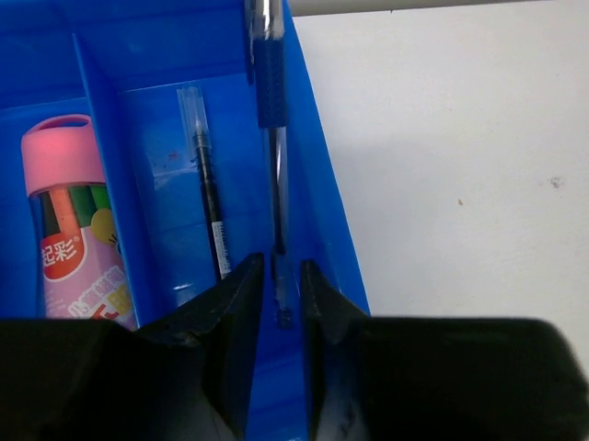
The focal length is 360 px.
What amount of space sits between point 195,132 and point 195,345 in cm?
18.0

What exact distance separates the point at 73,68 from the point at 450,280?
10.08 inches

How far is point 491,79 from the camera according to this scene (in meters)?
0.266

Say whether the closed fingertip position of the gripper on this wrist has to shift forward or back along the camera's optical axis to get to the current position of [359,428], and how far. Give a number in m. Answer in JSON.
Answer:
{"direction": "back", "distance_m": 0.107}

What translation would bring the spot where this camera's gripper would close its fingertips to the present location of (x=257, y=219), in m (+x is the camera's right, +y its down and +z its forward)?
(-0.017, -0.020, 0.072)

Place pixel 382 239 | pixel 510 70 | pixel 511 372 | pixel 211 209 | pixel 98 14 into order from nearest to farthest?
1. pixel 511 372
2. pixel 98 14
3. pixel 211 209
4. pixel 382 239
5. pixel 510 70

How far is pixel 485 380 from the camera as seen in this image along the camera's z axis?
0.100 feet

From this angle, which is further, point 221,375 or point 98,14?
point 98,14

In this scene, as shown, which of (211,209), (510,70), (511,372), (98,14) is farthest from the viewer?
(510,70)

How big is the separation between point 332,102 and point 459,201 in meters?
0.112

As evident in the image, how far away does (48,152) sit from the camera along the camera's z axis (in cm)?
16.8

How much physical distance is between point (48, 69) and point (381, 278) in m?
0.220

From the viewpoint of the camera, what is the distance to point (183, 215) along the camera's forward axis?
8.45 inches

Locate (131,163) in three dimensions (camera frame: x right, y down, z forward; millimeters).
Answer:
(-96, -36, 211)

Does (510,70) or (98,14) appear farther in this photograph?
(510,70)

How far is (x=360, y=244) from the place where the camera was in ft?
0.773

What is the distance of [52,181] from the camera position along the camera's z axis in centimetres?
16.7

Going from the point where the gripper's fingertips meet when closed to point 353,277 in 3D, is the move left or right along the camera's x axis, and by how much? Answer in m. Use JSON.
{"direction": "right", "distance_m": 0.030}

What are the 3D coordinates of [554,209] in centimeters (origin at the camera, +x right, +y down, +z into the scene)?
(19.2, -1.0, 26.4)

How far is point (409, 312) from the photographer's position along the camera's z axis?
0.777ft

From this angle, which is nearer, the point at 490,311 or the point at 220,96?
the point at 220,96

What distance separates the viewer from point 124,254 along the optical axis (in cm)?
15.4

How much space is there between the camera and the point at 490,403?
2.9 centimetres

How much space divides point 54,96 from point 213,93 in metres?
0.089

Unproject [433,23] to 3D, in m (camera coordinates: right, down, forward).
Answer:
(0.102, -0.147, 0.263)

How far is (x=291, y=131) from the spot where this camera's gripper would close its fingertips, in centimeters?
5.7

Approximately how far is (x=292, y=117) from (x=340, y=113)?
0.101m
